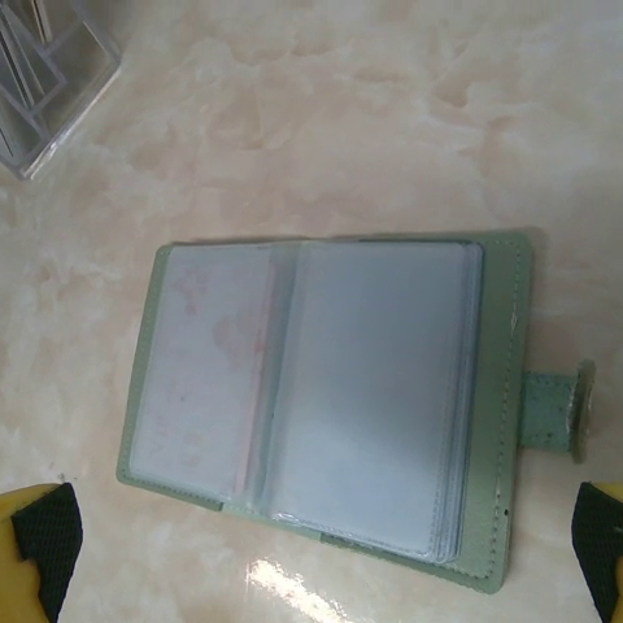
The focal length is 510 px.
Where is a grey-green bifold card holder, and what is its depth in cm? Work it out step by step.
Position in the image: (334, 392)
Edges: (329, 542), (393, 237)
Apparent size = sqrt((393 - 329)**2 + (542 - 237)**2) = 312 px
Physical size ~ 10.4 cm
Depth = focal length * physical size / apparent size = 510 * 10.4 / 312 = 17.0 cm
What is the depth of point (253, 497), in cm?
18.0
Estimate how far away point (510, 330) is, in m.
0.15
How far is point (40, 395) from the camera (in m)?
0.26
